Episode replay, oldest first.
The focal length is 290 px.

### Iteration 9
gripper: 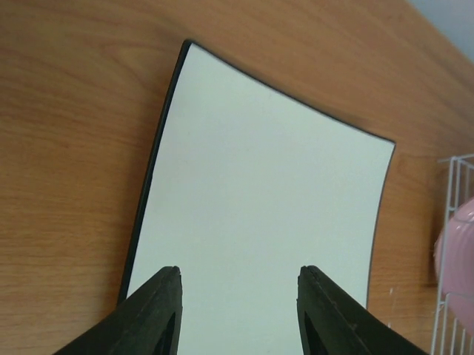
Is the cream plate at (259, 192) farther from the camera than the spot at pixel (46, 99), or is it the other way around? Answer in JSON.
{"answer": "cream plate at (259, 192)"}


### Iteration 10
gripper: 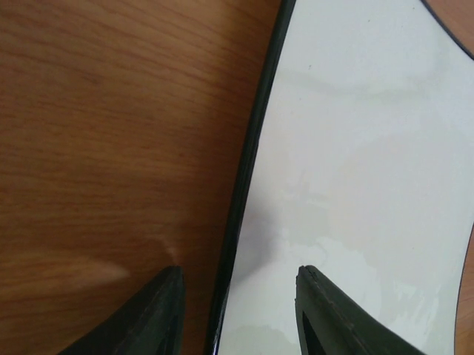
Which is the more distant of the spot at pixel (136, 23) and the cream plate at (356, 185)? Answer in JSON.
{"answer": "cream plate at (356, 185)"}


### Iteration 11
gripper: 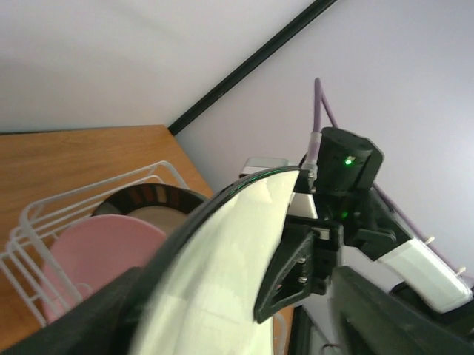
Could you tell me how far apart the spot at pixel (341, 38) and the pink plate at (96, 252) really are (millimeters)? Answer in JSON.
{"answer_mm": 787}

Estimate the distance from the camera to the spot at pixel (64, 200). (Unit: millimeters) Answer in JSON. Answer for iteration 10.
{"answer_mm": 76}

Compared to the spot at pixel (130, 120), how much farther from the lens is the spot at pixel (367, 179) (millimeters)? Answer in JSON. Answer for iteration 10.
{"answer_mm": 71}

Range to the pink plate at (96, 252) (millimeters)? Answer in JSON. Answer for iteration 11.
{"answer_mm": 332}

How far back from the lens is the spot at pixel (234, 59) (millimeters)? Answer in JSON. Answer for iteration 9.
{"answer_mm": 214}

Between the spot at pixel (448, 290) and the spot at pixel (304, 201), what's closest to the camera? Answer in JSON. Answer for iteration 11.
{"answer": "spot at pixel (304, 201)"}

